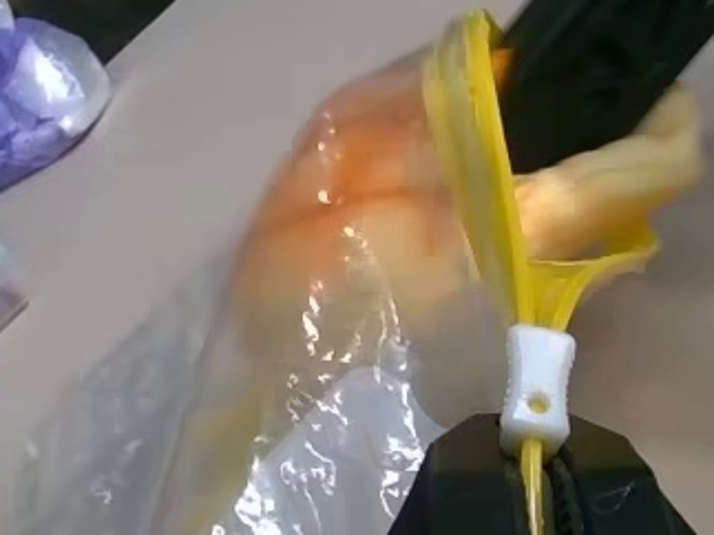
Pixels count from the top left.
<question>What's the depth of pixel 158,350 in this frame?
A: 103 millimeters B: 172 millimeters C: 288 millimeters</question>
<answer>C</answer>
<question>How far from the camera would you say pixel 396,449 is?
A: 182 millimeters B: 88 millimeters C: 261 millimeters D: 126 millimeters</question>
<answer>D</answer>
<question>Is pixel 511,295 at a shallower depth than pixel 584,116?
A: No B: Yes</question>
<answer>B</answer>
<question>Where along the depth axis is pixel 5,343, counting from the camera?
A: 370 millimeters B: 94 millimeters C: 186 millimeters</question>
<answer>A</answer>
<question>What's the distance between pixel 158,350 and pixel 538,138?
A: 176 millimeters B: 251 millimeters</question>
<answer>A</answer>
